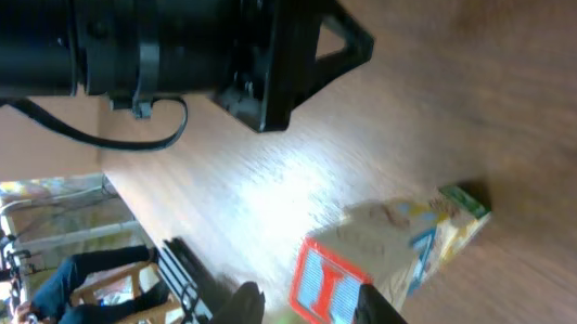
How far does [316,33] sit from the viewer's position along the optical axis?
0.14 m

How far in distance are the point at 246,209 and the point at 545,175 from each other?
0.28m

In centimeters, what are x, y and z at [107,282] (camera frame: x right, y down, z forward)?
(-86.5, 57.9, 171.0)

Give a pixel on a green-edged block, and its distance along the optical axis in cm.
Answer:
[463,204], 20.5 cm

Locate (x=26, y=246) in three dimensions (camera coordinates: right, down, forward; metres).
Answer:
(-1.278, 0.415, 1.760)

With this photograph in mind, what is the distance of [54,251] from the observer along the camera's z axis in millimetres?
1815

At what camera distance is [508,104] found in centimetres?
20.1

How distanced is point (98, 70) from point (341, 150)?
0.20 metres

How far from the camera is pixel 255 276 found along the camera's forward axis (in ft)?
1.29

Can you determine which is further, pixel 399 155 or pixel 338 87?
pixel 338 87

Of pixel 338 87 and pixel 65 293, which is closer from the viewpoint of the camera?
pixel 338 87

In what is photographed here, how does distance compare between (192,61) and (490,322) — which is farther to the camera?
(490,322)

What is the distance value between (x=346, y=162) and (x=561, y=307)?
0.17m

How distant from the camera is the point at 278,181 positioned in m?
0.35

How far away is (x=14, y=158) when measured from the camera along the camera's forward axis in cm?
66.2

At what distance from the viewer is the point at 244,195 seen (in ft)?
1.29

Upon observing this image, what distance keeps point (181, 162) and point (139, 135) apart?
0.14m

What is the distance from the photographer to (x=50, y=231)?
1.90m
